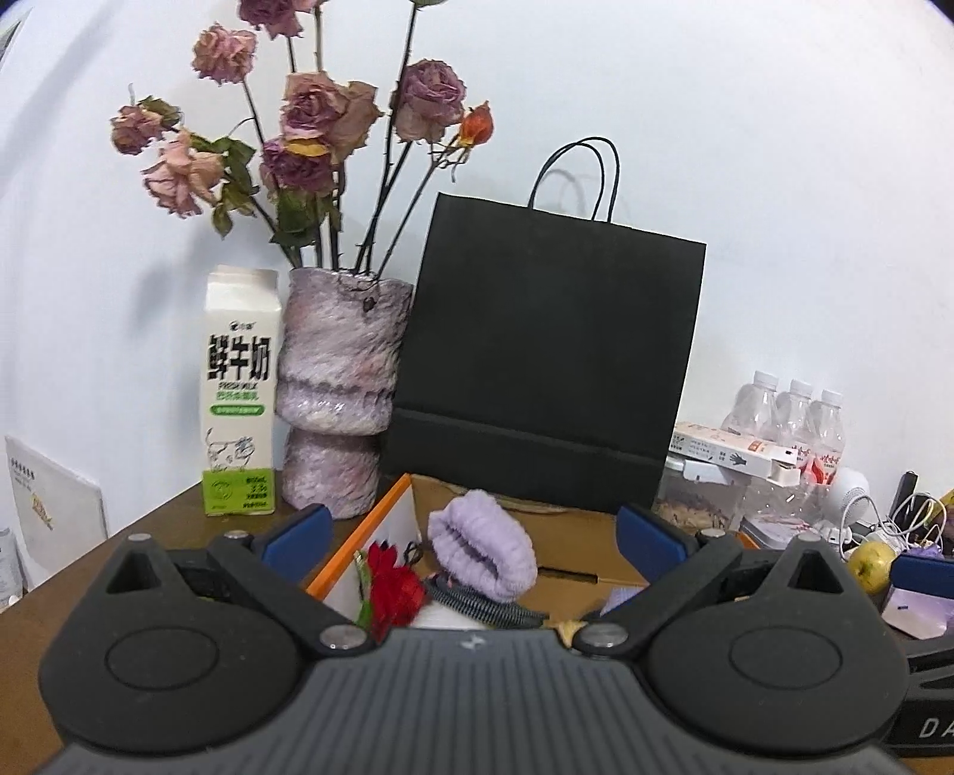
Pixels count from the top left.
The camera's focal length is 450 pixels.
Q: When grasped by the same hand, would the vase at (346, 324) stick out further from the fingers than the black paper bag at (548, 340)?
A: no
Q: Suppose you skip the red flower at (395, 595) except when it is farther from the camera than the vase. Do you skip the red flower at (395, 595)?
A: yes
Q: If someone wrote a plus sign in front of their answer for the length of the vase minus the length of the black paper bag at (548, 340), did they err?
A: yes
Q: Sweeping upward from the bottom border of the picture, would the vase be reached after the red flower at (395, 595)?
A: yes
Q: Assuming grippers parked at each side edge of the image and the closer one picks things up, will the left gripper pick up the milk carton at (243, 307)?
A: yes
